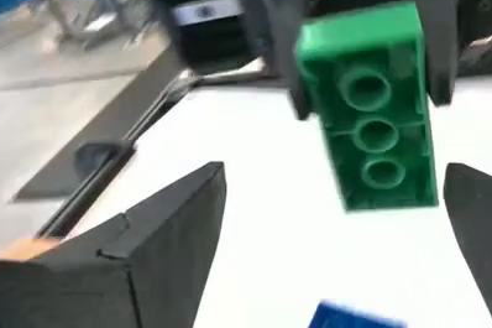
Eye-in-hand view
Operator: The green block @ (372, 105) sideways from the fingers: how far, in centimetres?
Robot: right 1.0
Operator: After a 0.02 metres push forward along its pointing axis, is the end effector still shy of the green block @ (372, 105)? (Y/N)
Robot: N
